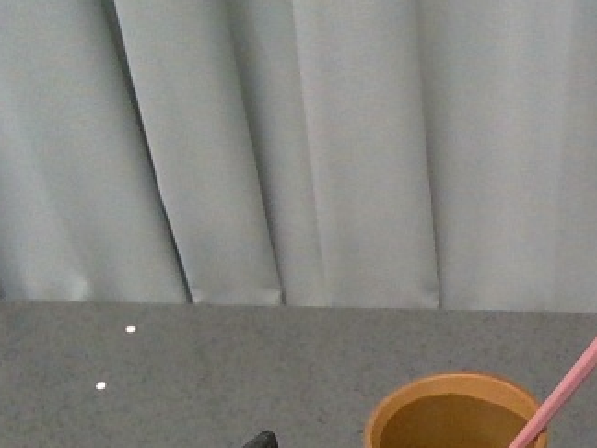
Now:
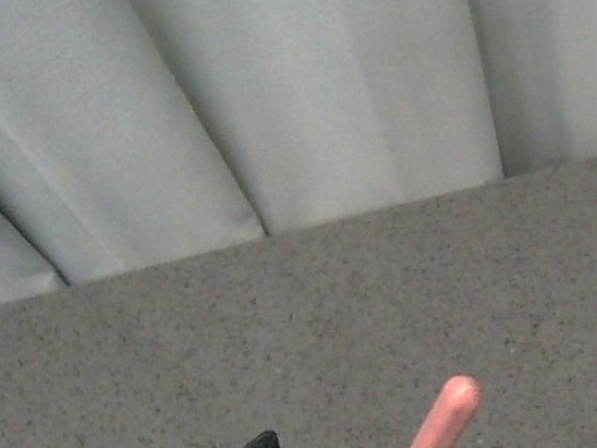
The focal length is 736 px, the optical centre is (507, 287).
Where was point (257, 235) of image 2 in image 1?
[434, 305]
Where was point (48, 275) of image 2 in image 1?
[277, 292]
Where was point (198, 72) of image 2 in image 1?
[442, 176]
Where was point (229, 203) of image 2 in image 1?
[425, 274]
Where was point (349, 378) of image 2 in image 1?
hidden
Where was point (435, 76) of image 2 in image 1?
out of view
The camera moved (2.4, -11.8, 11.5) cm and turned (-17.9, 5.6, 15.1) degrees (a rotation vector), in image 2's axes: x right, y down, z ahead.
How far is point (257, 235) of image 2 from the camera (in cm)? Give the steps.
Match in image 1: (434, 305)
Lens distortion: small
Corrected for the turn = (434, 305) rotated by (17.9, -5.6, -15.1) degrees = (333, 100)
Parallax in y = 100 − 235 = -135 px
Pixels from centre = 100 − 287 = -187 px
Depth = (focal length × move down − pixels from centre × move ahead) ÷ parallax = (736 × (-11.8) − (-187) × 11.5) ÷ (-135) = (-8684.8 − (-2150.5)) ÷ (-135) = -6534.3 ÷ (-135) = 48.4 cm
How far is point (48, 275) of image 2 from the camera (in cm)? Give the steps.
Match in image 1: (277, 292)
Lens distortion: small
Corrected for the turn = (277, 292) rotated by (17.9, -5.6, -15.1) degrees = (164, 129)
Parallax in y = 129 − 275 = -146 px
Pixels from centre = 129 − 287 = -158 px
Depth = (focal length × move down − pixels from centre × move ahead) ÷ parallax = (736 × (-11.8) − (-158) × 11.5) ÷ (-146) = (-8684.8 − (-1817)) ÷ (-146) = -6867.8 ÷ (-146) = 47.0 cm
